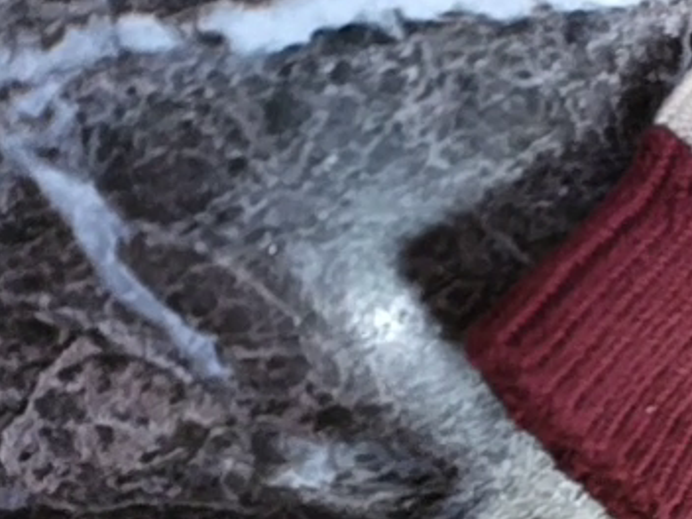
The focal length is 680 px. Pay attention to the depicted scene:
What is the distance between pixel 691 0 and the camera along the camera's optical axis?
3.25 inches

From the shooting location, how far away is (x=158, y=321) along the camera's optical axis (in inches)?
3.00

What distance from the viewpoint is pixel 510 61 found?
78 mm

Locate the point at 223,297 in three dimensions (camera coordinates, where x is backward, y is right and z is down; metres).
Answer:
(-0.078, -0.014, 0.004)

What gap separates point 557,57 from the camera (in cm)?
8.0

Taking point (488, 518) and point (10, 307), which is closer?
point (10, 307)

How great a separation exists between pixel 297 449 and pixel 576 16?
6.7cm

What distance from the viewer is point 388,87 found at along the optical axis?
0.075m

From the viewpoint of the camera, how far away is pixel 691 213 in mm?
75

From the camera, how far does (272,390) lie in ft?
0.275

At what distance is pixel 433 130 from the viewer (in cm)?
7.8

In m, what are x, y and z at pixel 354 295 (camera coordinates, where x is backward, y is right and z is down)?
(-0.083, 0.001, 0.004)

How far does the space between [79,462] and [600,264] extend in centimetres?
6.9

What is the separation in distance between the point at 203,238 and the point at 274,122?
1.5 centimetres

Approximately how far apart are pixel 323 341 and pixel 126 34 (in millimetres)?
43

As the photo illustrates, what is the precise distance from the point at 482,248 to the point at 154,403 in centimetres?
4.6

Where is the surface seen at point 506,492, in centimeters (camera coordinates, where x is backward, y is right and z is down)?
(-10.3, 2.5, 3.8)

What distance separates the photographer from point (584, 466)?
7.2 cm

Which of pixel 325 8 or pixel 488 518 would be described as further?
pixel 488 518
